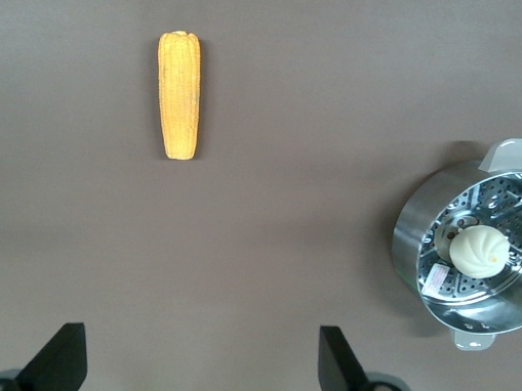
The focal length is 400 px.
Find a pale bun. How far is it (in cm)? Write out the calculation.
Pixel: (478, 248)
Opposite edges: (478, 225), (478, 278)
Size in the image = 278 - 225 = 53 px
Real size: about 7.7 cm
Depth = focal length * real size / size in the image = 400 * 7.7 / 53 = 58.1 cm
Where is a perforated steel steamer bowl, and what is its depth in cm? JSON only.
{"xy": [414, 241], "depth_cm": 53.0}
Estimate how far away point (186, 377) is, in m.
0.643
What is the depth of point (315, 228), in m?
0.581
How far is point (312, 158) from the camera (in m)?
0.551
